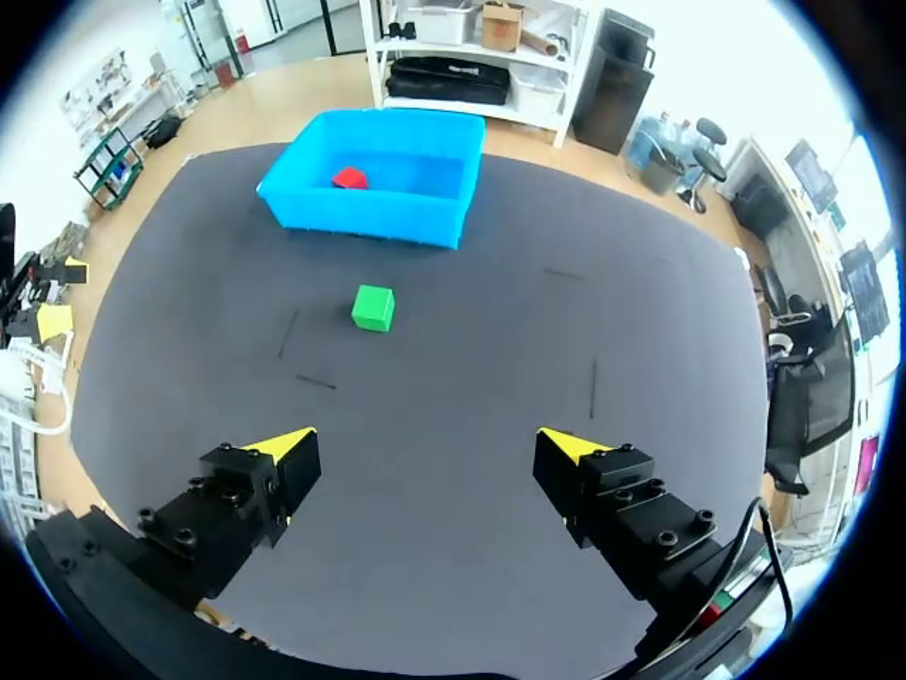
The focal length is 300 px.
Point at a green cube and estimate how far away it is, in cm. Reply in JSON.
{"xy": [373, 310], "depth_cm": 25.2}
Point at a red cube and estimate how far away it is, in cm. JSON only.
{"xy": [350, 177], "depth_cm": 30.8}
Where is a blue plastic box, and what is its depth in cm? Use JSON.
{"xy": [419, 156], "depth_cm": 35.8}
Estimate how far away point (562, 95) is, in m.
1.168
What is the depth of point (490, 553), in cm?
20.3
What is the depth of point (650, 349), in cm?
26.8
